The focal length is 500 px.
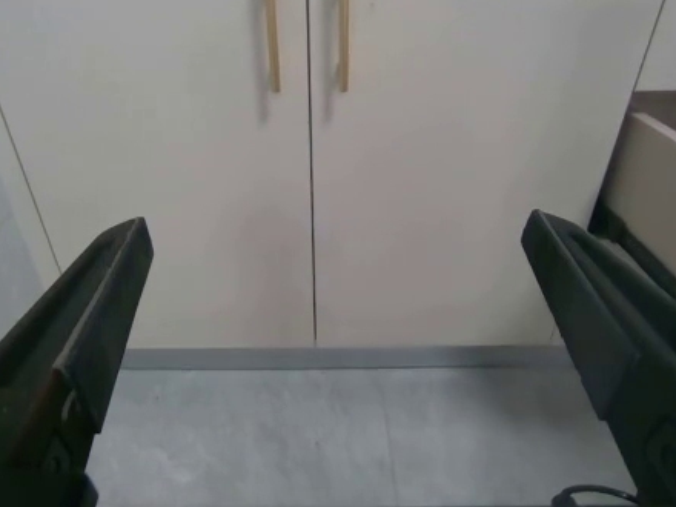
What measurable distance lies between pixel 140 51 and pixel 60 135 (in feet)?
0.537

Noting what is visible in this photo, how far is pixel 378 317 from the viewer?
34.33 inches

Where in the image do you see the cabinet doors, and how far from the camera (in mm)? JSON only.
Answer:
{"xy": [304, 140], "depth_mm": 669}

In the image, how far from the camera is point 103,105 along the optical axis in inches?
24.25

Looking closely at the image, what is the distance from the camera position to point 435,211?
0.749 metres

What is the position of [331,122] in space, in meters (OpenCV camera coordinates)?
(-0.011, -0.173, 0.658)

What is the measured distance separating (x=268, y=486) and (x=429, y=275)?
1.441ft

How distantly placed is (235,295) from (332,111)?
0.346 metres

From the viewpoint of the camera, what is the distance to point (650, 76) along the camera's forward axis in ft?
2.141

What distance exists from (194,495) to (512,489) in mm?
523

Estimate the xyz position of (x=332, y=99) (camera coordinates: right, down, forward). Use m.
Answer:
(-0.009, -0.198, 0.640)

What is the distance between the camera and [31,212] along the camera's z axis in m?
0.690

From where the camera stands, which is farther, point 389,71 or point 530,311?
point 530,311

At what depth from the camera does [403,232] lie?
0.768m

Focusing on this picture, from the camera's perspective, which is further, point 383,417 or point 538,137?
point 383,417

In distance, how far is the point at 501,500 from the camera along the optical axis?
2.648ft

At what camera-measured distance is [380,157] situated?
2.272 feet
